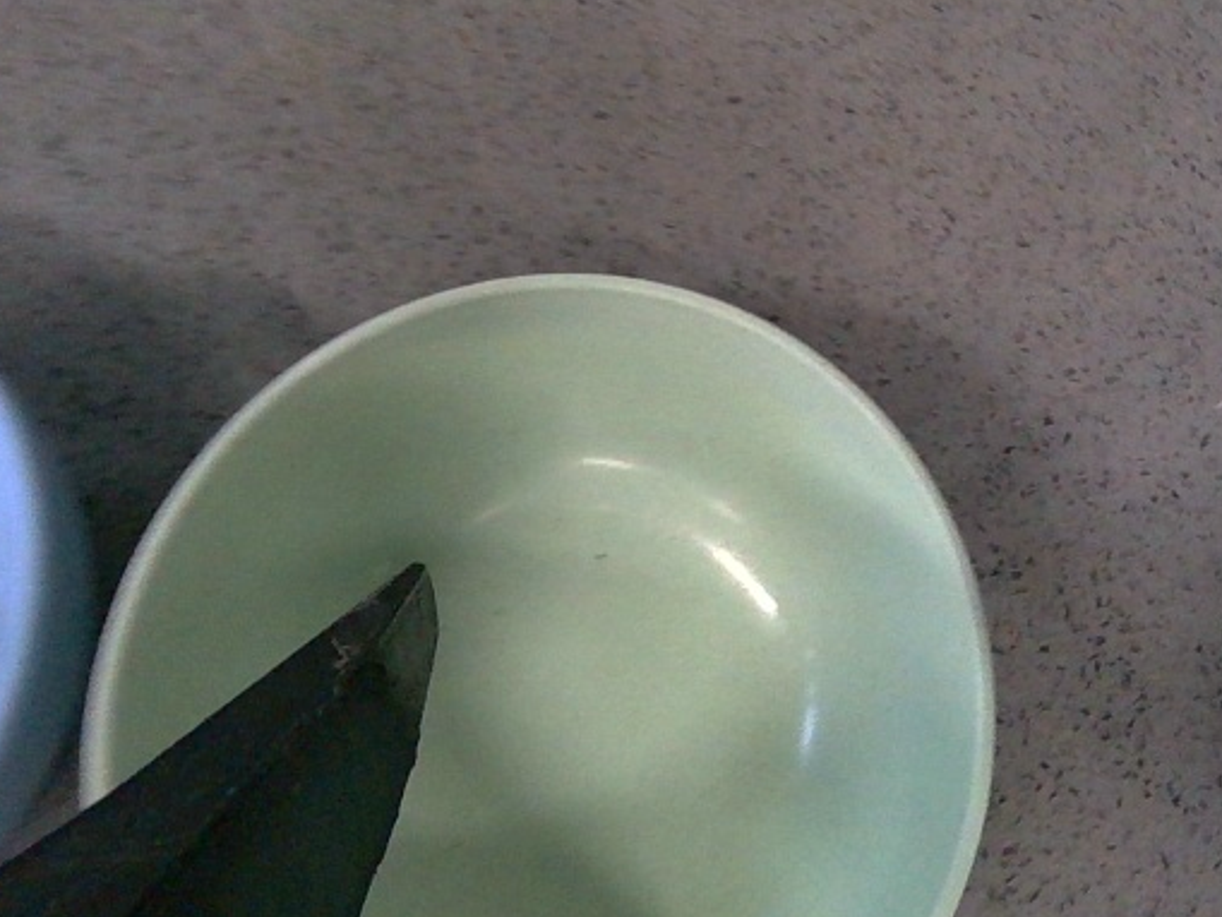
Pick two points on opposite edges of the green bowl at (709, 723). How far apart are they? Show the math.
True size ~ 12.0 cm
Edges: (114, 608), (978, 608)
Size in pixels = 978 - 114 = 864 px
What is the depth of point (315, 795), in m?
0.08
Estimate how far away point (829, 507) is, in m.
0.17
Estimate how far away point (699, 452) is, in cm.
18.0
